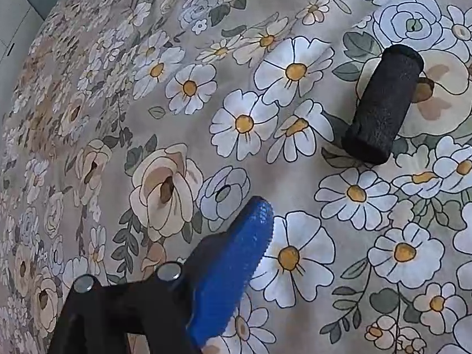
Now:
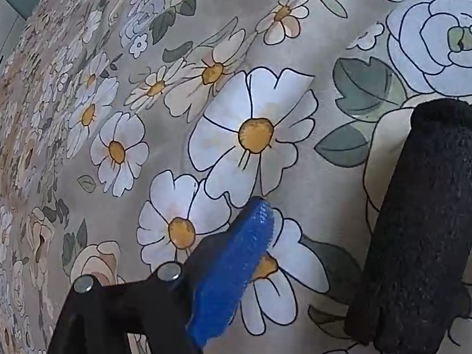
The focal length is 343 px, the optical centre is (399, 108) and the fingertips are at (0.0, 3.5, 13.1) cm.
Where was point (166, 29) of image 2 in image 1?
[222, 17]
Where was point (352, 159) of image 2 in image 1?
[351, 77]
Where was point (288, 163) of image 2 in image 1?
[317, 78]
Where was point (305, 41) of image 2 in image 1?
[326, 24]
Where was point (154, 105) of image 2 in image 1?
[224, 58]
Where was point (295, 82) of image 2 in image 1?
[319, 46]
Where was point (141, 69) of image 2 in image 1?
[205, 41]
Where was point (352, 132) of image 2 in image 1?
[351, 65]
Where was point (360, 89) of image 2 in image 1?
[357, 47]
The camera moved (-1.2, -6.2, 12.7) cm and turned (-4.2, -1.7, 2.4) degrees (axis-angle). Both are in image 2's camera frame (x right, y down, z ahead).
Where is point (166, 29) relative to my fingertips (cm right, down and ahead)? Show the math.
In image 1: (222, 17)
Lens distortion: too large to triangulate
Depth ~ 22.4 cm
Right of the camera ~ -18.8 cm
Down from the camera ~ -6.3 cm
From the fingertips = (right, down, depth) - fingertips = (-18.8, -6.3, 22.4) - (0.0, 3.5, 13.1) = (-18.8, -9.8, 9.3) cm
Is that point where the fingertips would close? no
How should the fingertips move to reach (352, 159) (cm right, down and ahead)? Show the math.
In image 1: (351, 77)
Lens distortion: small
Corrected for the turn = (351, 77) rotated by (4.2, 1.7, -2.4) degrees = (359, 53)
Disparity in y = 53 - 159 = -106 px
Pixels from centre = 53 - 108 = -55 px
Depth = (focal length * move down - pixels from centre * move ahead) / disparity = (343 * (-6.2) - (-55) * 12.7) / (-106) = (-2126.6 - (-698.5)) / (-106) = -1428.1 / (-106) = 13.5 cm
Right of the camera = (x - centre x) * depth / focal length = (352 - 399) * 13.5 / 343 = -1.8 cm
Down from the camera = (y - centre y) * depth / focal length = (159 - 108) * 13.5 / 343 = 2.0 cm
From the fingertips = (right, down, depth) - fingertips = (-1.8, 2.0, 13.5) - (0.0, 3.5, 13.1) = (-1.8, -1.5, 0.4) cm
Is that point where the fingertips would close? maybe
